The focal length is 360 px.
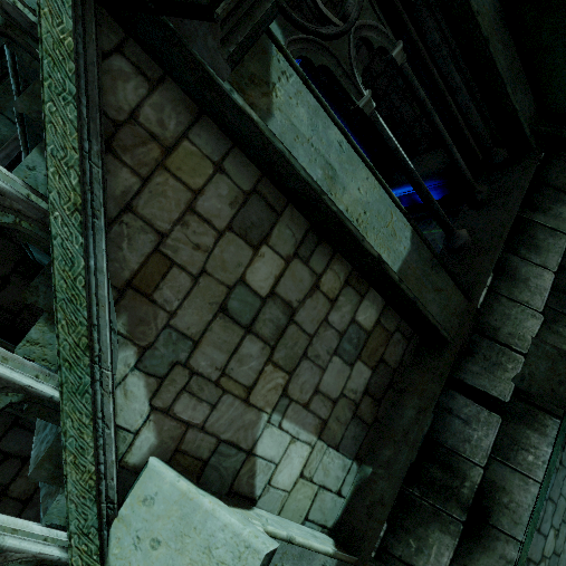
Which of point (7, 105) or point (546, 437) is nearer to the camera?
point (546, 437)

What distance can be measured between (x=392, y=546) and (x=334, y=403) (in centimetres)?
159

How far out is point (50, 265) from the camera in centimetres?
242

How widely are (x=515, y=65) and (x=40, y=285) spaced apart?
5.92 metres

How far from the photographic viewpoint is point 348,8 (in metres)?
3.82

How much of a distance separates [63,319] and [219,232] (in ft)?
4.28

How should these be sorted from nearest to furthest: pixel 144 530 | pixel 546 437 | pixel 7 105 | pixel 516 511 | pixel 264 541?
pixel 264 541, pixel 144 530, pixel 516 511, pixel 546 437, pixel 7 105

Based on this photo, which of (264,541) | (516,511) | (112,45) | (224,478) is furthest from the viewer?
(516,511)

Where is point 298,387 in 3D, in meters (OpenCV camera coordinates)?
(0.16, 1.04, 3.45)

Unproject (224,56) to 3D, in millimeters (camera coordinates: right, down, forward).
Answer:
(-360, -1406, 2379)

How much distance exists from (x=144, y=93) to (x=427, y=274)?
10.0ft

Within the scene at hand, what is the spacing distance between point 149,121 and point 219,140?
541 millimetres

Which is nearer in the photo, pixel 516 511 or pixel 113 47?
pixel 113 47

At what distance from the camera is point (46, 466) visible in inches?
93.3

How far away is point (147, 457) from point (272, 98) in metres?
2.88

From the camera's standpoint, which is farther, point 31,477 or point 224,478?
point 224,478

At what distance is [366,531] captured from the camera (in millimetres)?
3389

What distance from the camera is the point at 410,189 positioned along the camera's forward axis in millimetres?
7200

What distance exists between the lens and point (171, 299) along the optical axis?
2.79 metres

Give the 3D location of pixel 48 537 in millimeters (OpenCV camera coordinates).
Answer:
(-1546, 1684, 2264)

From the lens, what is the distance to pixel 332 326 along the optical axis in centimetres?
367

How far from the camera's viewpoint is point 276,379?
3306 millimetres

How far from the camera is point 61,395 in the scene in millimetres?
2222
